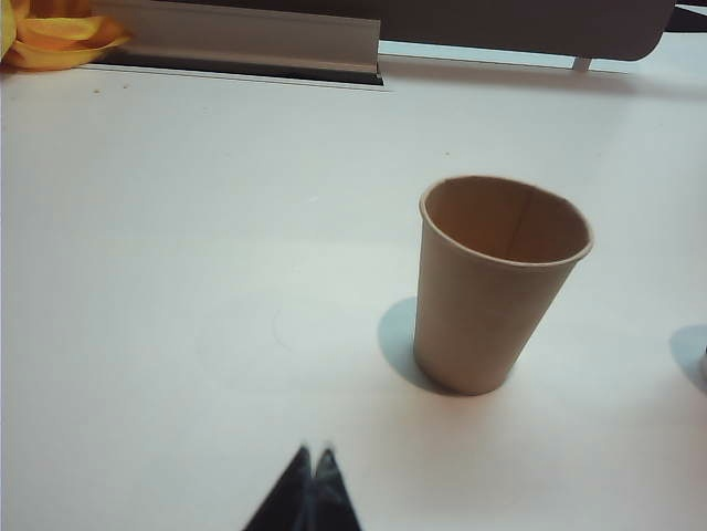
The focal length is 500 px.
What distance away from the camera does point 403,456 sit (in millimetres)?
231

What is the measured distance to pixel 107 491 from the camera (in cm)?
20.7

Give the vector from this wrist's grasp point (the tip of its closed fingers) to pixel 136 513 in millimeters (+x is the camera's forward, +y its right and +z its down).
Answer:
(106, -81, 60)

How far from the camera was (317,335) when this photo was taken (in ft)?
0.938

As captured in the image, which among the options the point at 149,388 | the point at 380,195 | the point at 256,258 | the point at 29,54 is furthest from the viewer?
the point at 29,54

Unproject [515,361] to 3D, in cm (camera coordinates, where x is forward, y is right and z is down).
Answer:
(25.9, 7.9, 4.9)

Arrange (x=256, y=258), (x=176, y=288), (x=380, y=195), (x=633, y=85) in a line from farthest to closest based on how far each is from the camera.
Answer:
(x=633, y=85)
(x=380, y=195)
(x=256, y=258)
(x=176, y=288)

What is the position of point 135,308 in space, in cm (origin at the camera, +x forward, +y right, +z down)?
(29.0, -13.1, 2.4)

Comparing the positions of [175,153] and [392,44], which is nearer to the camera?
[175,153]

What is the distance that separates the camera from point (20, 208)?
35.7 cm

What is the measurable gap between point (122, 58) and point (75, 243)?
39.4 cm

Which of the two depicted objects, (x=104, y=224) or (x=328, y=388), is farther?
(x=104, y=224)

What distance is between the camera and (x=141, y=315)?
11.26 inches

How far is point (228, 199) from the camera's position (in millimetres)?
392

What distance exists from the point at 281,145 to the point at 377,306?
0.768 feet

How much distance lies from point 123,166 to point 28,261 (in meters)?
0.130

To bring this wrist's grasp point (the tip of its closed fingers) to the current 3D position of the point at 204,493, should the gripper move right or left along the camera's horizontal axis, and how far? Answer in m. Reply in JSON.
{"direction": "left", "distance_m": 0.057}

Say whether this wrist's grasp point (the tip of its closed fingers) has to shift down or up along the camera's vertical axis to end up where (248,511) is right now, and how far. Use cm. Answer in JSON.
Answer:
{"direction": "down", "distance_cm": 6.2}

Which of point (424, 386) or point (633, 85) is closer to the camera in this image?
point (424, 386)

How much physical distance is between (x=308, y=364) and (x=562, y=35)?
680 mm

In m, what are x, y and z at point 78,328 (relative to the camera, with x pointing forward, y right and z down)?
(0.274, -0.154, 0.033)

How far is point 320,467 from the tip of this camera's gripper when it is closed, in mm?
139

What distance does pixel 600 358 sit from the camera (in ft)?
0.959

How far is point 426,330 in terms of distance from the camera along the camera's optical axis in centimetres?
25.3

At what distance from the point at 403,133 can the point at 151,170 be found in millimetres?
249

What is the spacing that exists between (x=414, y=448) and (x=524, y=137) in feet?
1.338

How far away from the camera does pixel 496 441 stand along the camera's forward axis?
242 mm
